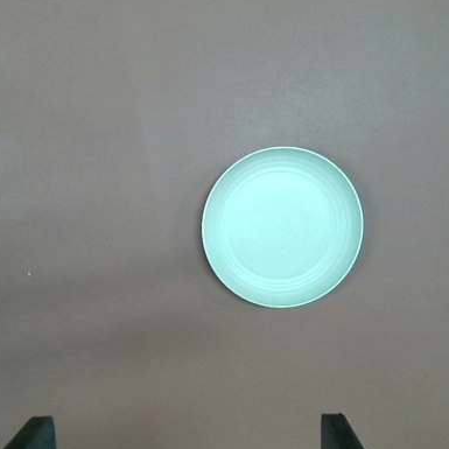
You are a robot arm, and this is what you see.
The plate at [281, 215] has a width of 22.4 centimetres.
